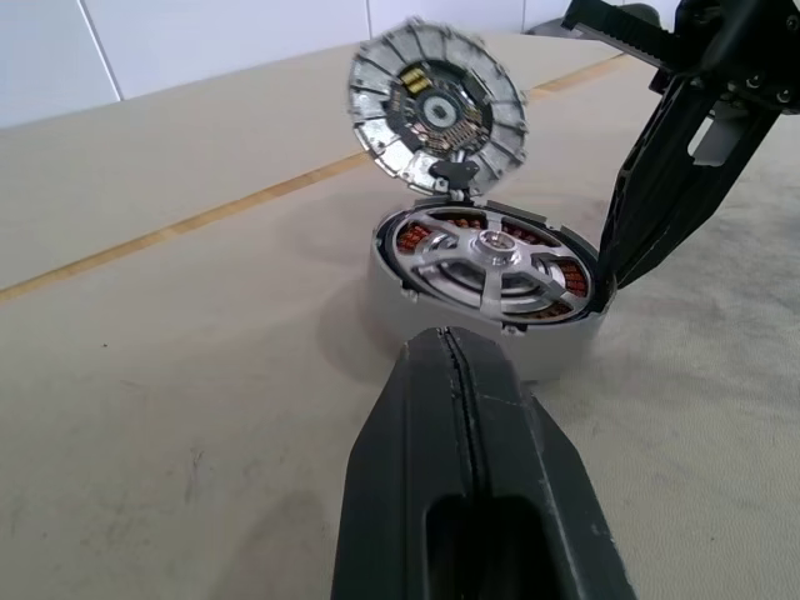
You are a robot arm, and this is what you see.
* **the round silvery lid aperture needed:** 6 cm.
* **the round silvery lid depth:** 20 cm.
